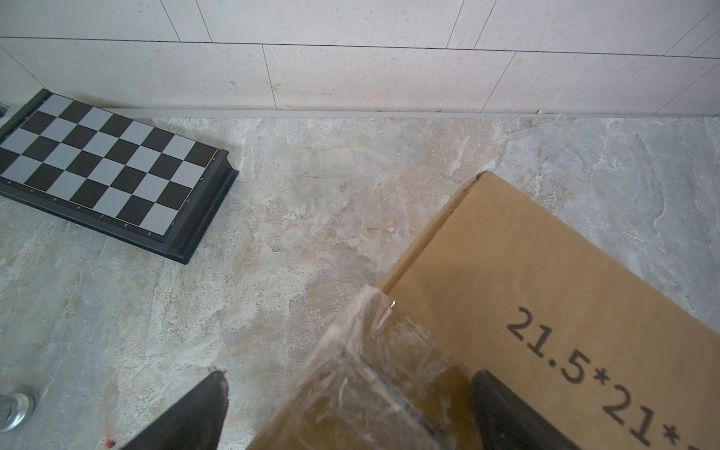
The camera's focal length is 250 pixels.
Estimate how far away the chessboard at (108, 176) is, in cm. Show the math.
True size ≈ 13.1 cm
Edge pixels: (90, 227), (130, 119)
Size in the image = sqrt((130 - 90)^2 + (227 - 119)^2) = 115 px
Depth = focal length * true size / size in the image = 250 * 13.1 / 115 = 28.5 cm
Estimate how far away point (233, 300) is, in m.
0.270
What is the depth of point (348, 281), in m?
0.285
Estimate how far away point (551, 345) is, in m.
0.093
